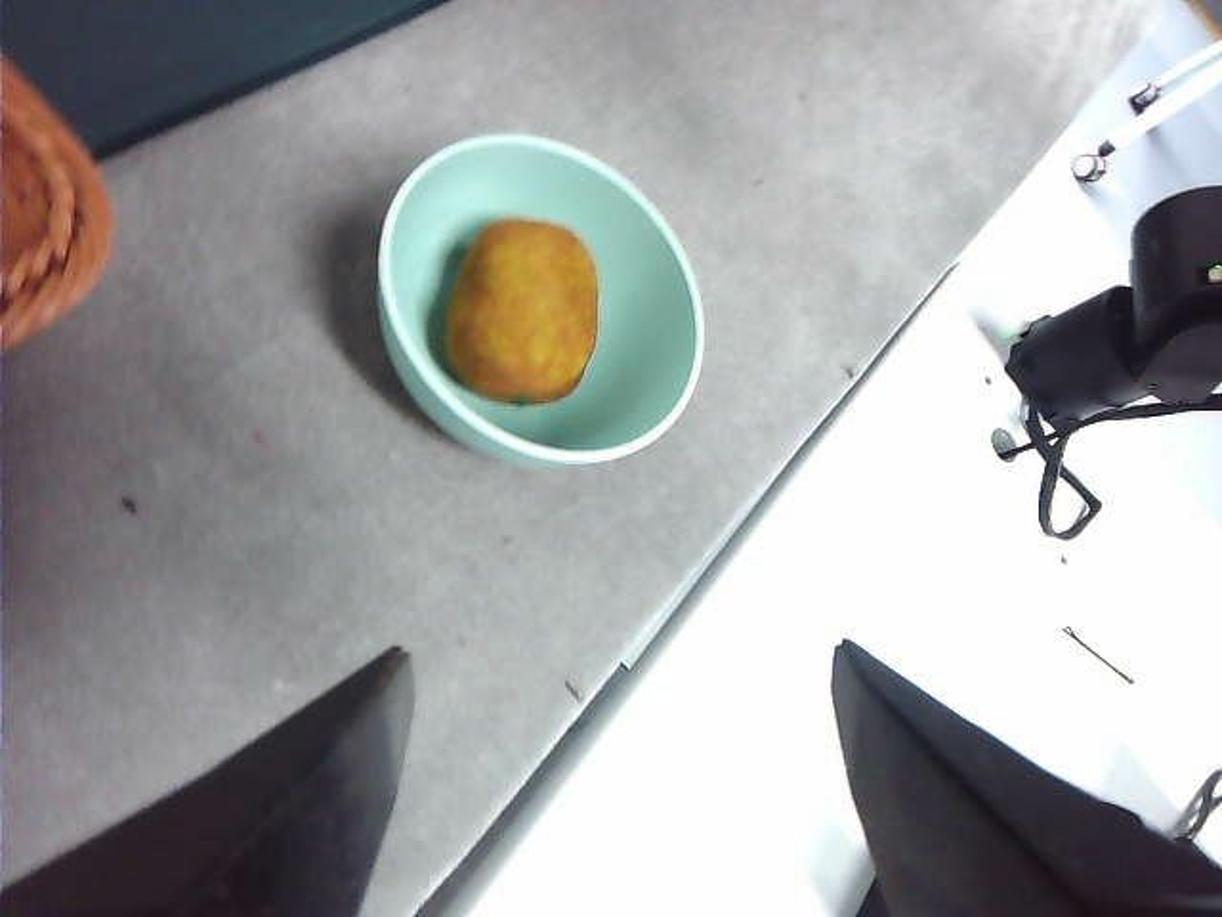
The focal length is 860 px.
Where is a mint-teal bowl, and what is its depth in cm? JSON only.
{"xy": [640, 373], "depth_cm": 33.5}
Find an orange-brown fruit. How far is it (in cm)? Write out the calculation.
Location: (520, 308)
Opposite edges: (521, 218), (521, 402)
Span in the image = 402 - 218 = 184 px
True span ≈ 6.7 cm
Distance = focal length × true span / span in the image = 860 × 6.7 / 184 = 31.3 cm
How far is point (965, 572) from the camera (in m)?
0.437
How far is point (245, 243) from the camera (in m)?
0.307
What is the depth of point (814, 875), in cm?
34.6
